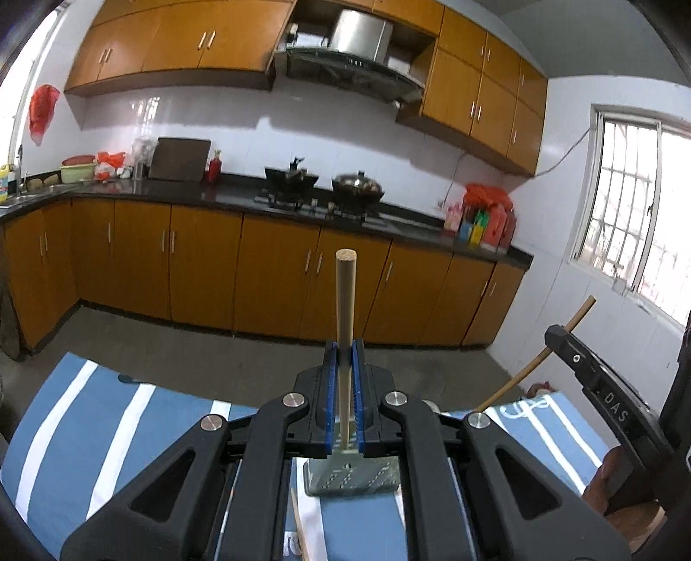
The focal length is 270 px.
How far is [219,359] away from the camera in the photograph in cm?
125.4

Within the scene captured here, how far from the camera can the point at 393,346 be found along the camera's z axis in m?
1.78

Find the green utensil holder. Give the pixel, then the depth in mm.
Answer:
(350, 476), 242 mm

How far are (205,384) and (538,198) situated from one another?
2523 mm

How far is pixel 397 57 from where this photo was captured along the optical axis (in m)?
1.44

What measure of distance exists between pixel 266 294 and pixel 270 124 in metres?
1.12

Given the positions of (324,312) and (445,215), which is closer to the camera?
(324,312)

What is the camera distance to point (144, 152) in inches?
49.67

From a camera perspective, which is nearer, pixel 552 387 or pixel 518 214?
pixel 552 387

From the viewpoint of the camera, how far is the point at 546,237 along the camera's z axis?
1.54m

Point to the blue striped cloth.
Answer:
(107, 427)

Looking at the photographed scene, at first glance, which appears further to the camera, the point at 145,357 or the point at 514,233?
the point at 514,233

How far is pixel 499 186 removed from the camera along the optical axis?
2.02 m

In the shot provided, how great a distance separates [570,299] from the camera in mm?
1303

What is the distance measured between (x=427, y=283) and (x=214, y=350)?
1.29 m

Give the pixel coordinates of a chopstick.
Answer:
(346, 319)

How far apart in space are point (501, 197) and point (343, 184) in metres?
1.33

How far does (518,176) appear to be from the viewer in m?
1.81

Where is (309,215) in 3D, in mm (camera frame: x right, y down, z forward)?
(-171, -317, 1274)

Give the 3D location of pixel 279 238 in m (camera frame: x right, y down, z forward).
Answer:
(-0.319, -0.203, 1.264)
